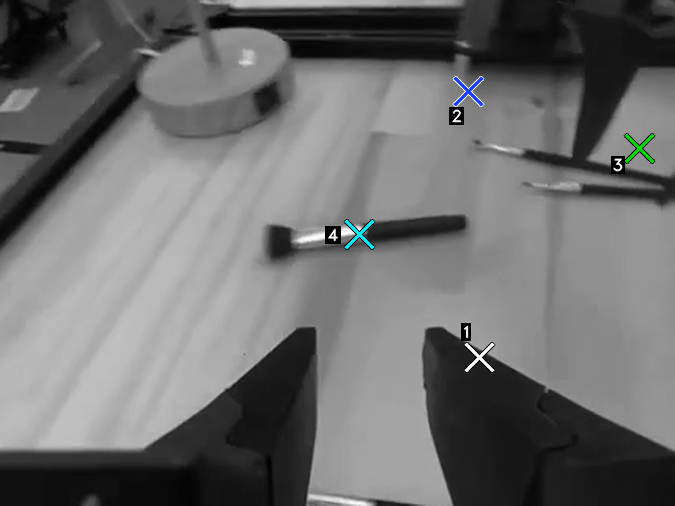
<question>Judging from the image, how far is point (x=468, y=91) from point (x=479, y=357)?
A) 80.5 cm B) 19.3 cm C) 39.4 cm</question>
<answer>C</answer>
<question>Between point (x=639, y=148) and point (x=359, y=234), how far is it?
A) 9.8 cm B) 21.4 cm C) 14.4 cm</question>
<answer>B</answer>
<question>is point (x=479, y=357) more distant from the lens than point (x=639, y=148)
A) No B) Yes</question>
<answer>A</answer>
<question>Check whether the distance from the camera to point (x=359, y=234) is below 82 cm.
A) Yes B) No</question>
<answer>A</answer>
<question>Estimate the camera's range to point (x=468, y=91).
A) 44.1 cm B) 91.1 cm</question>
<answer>A</answer>
